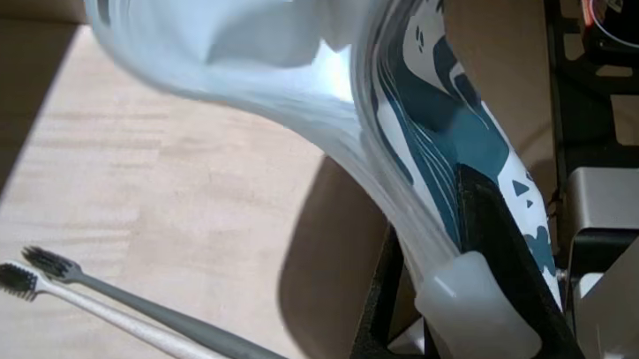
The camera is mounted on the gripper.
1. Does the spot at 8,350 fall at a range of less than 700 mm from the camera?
Yes.
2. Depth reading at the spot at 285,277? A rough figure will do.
Roughly 305 mm from the viewpoint.
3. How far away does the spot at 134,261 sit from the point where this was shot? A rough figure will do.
Approximately 316 mm.
